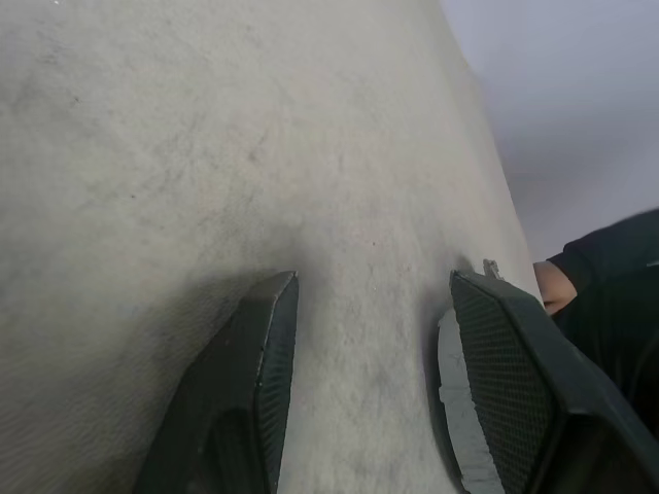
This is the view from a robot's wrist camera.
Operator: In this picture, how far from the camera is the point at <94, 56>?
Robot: The camera is 0.078 m from the point at <94, 56>.
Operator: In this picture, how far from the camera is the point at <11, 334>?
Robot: The camera is 0.057 m from the point at <11, 334>.
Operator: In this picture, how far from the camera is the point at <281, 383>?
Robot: The camera is 0.079 m from the point at <281, 383>.
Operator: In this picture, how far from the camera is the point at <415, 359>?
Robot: The camera is 0.154 m from the point at <415, 359>.
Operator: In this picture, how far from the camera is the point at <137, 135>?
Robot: The camera is 0.081 m from the point at <137, 135>.
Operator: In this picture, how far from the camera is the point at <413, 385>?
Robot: The camera is 0.147 m from the point at <413, 385>.
